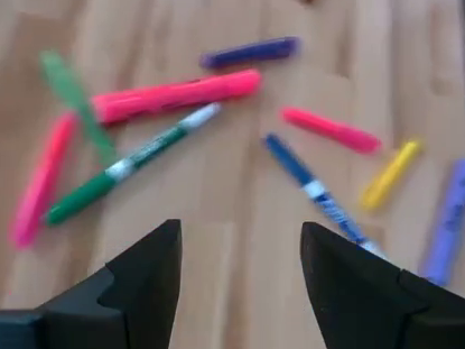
**Question:** right shift needed to reach the green marker @ [129, 168]? Return a boolean.
**Answer:** false

**Question:** please estimate depth for the blue marker @ [314, 185]
I need it in cm. Digits only.
**Answer:** 27.0

**Question:** Determine the lateral and vertical displacement of the end effector required to align it with the pink marker @ [179, 93] in the tool frame. I need it in cm. Digits only. Use signs: + is right and up.
**Answer:** [-3.5, 2.4]

**Question:** In image terms, is the blue marker @ [314, 185] left of the end effector? Return a boolean.
**Answer:** false

**Question:** Would the gripper still be short of the pink marker @ [179, 93] after advancing 6 centimetres in the direction it points? Return a boolean.
**Answer:** true

